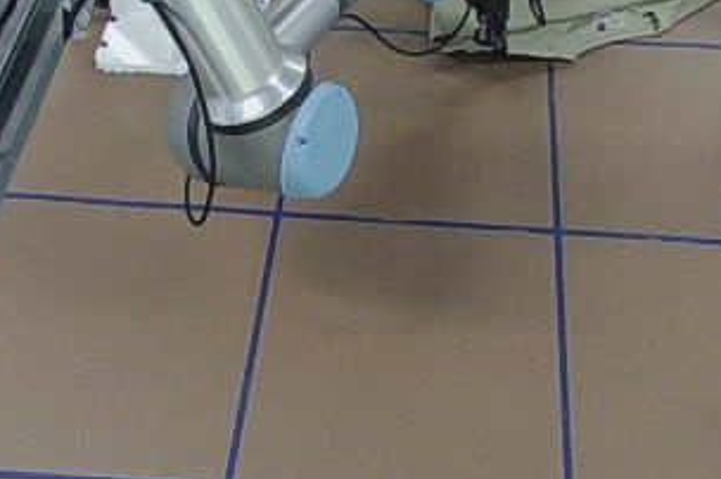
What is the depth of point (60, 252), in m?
1.22
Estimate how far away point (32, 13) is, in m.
2.61
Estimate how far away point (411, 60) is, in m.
1.44
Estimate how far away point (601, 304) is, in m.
1.17
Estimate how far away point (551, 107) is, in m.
1.38
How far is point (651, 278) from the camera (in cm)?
119.8
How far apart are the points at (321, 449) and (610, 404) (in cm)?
36.2
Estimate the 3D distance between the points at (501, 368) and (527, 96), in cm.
48.9
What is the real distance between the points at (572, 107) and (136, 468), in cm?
83.5
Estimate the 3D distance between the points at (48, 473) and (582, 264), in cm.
73.3
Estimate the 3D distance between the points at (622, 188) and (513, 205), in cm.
16.8
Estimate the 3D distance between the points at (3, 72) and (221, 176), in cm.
186.9
